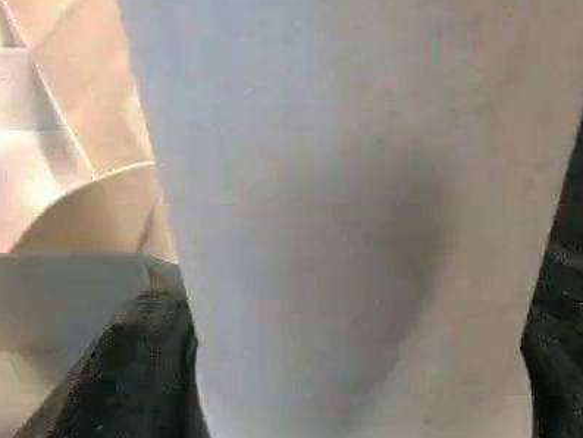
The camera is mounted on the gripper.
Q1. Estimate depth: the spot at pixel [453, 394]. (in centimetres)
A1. Approximately 6.5 cm.

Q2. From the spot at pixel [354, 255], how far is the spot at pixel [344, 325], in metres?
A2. Approximately 0.008 m.

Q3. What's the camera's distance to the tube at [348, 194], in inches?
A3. Approximately 1.9 in.

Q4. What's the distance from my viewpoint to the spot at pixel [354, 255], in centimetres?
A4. Approximately 5.2 cm.

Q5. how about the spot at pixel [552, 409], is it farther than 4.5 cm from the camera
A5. Yes.

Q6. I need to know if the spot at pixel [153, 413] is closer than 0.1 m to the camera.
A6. Yes.

